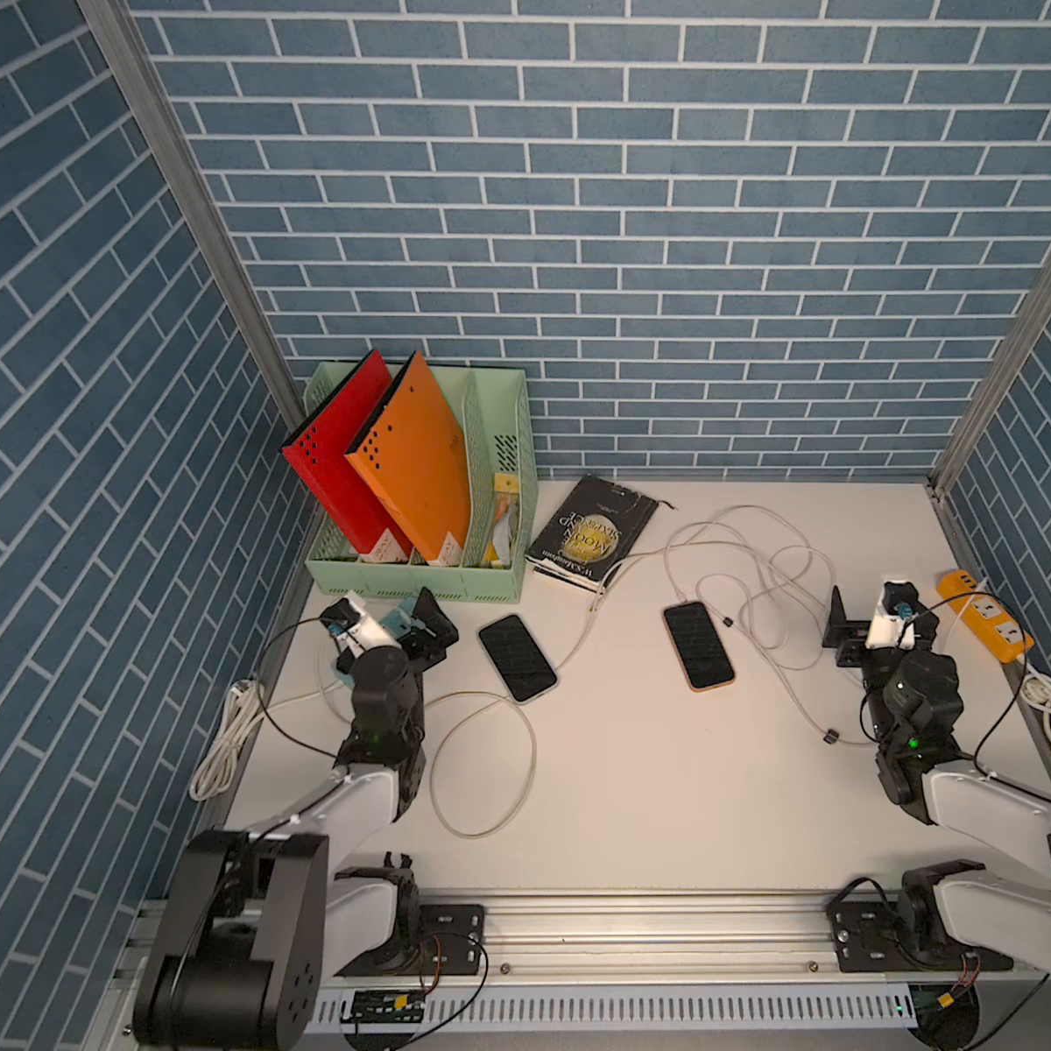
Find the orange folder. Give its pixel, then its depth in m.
(419, 453), 1.005 m
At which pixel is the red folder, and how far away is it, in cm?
(314, 452), 87.6 cm
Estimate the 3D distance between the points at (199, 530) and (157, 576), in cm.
10.8
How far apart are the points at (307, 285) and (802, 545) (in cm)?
90.5
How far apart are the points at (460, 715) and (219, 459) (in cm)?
50.5
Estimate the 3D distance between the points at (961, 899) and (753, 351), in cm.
79.0
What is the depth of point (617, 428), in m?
1.178
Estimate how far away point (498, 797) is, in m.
0.852
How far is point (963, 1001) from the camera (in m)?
0.721
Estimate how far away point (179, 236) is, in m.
0.849
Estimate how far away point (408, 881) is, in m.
0.683
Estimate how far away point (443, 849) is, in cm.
82.5
